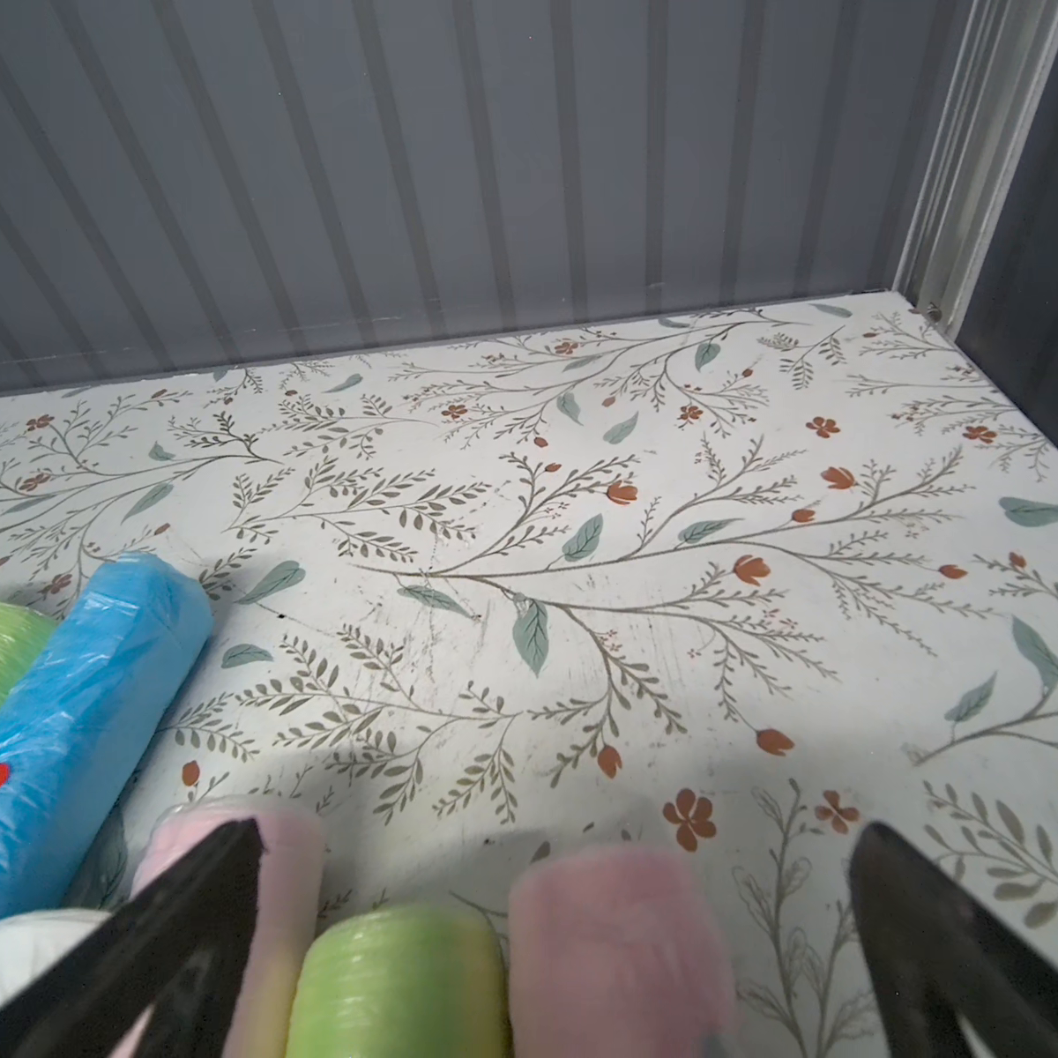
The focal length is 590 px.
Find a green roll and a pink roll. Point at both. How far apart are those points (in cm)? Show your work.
Green roll: at (399, 979), depth: about 13.3 cm
Pink roll: at (620, 944), depth: about 13.0 cm
Gap in the image plane: about 5.0 cm
Depth gap = 13.3 - 13.0 = 0.3 cm
Straight-line distance = sqrt(gap in the image plane^2 + depth gap^2) = sqrt(5.0^2 + 0.3^2) = 5.0 cm
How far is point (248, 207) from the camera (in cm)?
40.3
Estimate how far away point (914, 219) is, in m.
0.413
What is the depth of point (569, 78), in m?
0.359
